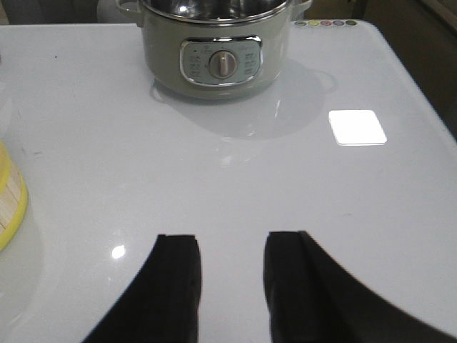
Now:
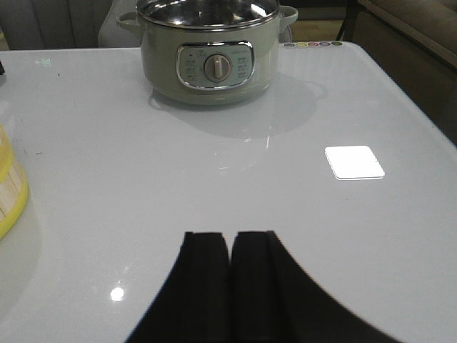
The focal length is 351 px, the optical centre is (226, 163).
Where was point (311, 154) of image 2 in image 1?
[318, 161]
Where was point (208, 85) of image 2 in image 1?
[212, 81]
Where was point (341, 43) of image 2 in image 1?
[355, 22]
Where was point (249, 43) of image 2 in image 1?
[258, 38]
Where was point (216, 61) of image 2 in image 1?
[222, 57]
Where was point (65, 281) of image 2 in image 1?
[67, 301]
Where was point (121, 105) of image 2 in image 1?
[121, 96]
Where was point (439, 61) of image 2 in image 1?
[456, 39]
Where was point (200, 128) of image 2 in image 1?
[204, 126]
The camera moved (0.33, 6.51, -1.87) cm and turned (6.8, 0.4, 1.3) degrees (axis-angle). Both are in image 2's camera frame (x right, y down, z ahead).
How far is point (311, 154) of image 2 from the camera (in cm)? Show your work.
Same point in image 1: (318, 161)
Lens distortion: small
With the camera's turn undone = (318, 161) rotated by (-6.8, -0.4, -1.3) degrees = (316, 201)
Disparity in y = 201 − 154 = 47 px
Pixels from centre = 201 − 163 = 38 px
Depth = (focal length × move down − pixels from centre × move ahead) ÷ disparity = (351 × 6.51 − 38 × (-1.87)) ÷ 47 = (2285.01 − (-71.06)) ÷ 47 = 2356.07 ÷ 47 = 50.1 cm
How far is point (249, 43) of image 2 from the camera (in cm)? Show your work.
Same point in image 1: (258, 38)
Lens distortion: small
With the camera's turn undone = (258, 38) rotated by (-6.8, -0.4, -1.3) degrees = (252, 83)
Disparity in y = 83 − 43 = 40 px
Pixels from centre = 83 − 163 = -80 px
Depth = (focal length × move down − pixels from centre × move ahead) ÷ disparity = (351 × 6.51 − (-80) × (-1.87)) ÷ 40 = (2285.01 − 149.6) ÷ 40 = 2135.41 ÷ 40 = 53.4 cm
